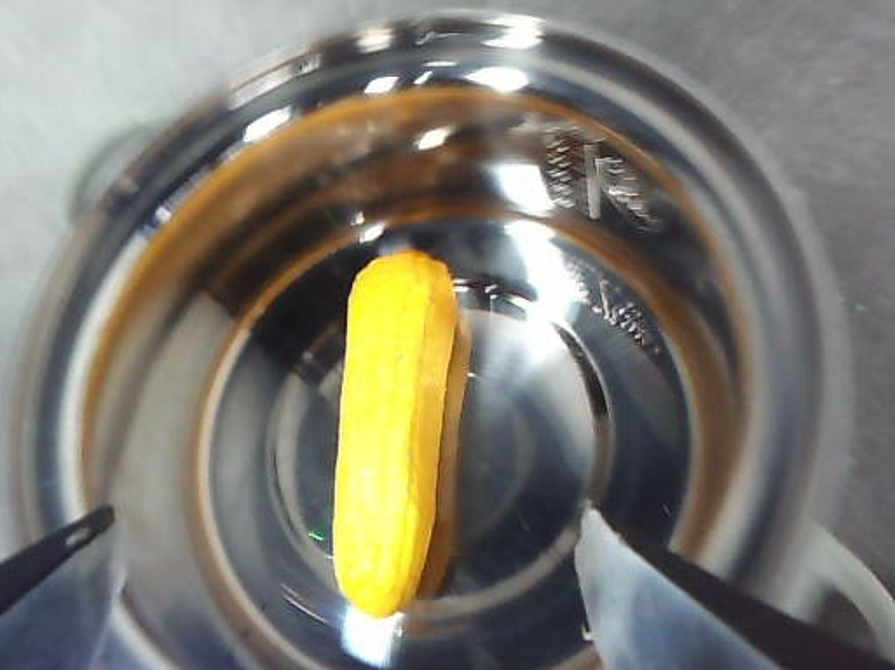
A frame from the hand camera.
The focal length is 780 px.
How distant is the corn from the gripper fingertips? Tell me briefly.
From the fingertips, the distance to the corn comes to 13.2 centimetres.
